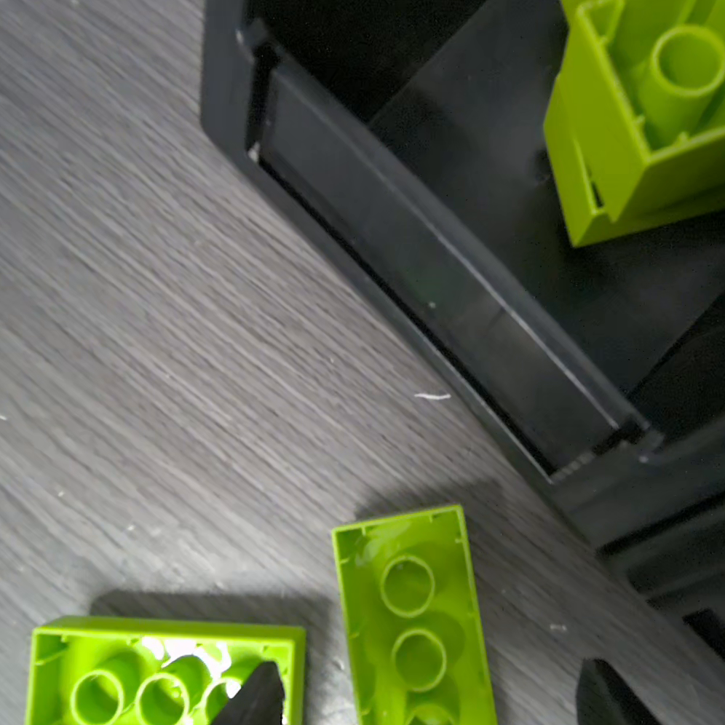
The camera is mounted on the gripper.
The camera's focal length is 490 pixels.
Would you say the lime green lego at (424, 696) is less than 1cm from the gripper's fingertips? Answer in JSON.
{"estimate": false}
